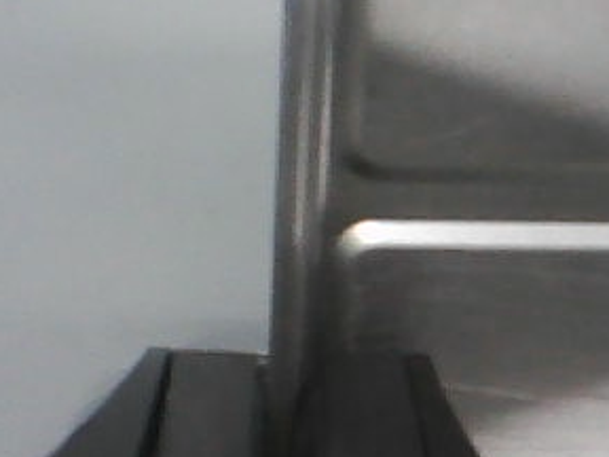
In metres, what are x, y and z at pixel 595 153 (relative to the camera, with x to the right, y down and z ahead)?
(0.037, -0.009, 0.133)

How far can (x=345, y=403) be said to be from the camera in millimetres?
105

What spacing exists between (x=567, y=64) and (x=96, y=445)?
0.246ft

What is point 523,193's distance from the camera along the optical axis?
0.133 metres

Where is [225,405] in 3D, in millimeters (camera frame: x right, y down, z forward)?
(-8, 18, 104)

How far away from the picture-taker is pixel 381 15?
0.126 m

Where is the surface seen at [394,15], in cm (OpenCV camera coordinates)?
(1.1, -2.6, 12.6)

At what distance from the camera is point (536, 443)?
14.5 cm

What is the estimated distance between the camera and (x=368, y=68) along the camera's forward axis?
0.418 ft

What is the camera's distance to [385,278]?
13.2cm

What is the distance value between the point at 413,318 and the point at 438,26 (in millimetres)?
37

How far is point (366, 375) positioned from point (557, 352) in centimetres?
4.0

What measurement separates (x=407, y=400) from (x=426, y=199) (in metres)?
0.033

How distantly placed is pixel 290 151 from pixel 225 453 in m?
0.041

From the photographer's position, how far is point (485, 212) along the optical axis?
133mm

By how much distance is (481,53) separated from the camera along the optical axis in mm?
129

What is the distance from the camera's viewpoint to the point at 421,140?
130mm
